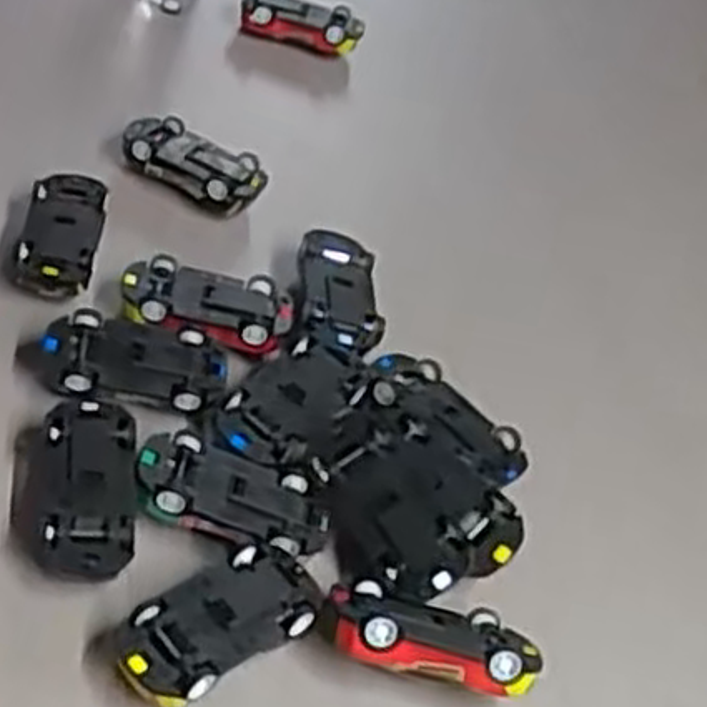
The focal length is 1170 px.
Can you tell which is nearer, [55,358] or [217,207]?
[55,358]

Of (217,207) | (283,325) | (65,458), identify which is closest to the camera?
(65,458)

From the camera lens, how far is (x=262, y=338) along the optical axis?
1.414 ft

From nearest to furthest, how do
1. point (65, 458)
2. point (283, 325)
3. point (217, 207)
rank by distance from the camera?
point (65, 458) < point (283, 325) < point (217, 207)

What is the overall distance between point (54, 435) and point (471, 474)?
141 mm

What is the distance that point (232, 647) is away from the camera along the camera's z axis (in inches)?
13.35

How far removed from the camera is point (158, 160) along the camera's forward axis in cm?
48.3

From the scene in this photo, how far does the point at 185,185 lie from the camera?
1.600 feet

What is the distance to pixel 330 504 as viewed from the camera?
15.29 inches

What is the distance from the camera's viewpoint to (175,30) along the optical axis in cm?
58.5

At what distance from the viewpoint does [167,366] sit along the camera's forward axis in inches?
15.88

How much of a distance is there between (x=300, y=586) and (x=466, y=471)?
0.078 meters

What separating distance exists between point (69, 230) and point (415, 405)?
0.475 feet

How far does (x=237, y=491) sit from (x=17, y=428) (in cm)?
7.9

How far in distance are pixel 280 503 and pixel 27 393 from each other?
0.318 ft

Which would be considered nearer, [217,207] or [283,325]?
[283,325]

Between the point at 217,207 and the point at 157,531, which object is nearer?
the point at 157,531

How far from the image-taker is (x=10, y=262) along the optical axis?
433 mm

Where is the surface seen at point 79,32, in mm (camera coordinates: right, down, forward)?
(-148, -174, 612)

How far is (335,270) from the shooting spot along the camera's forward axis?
46.6 cm

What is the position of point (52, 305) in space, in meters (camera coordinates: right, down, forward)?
(-0.111, -0.018, 0.421)

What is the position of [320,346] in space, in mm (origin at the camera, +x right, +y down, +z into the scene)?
(-13, -3, 431)
